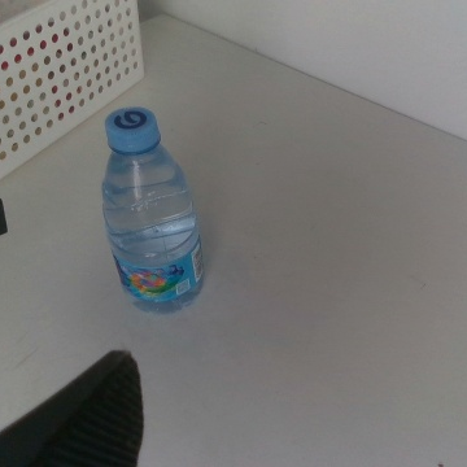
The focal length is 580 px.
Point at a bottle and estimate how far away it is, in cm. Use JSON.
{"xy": [151, 222], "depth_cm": 38.9}
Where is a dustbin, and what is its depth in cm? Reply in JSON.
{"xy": [25, 65], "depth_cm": 54.4}
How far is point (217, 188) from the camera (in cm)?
58.1
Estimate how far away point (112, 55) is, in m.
0.654
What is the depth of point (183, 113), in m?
0.682
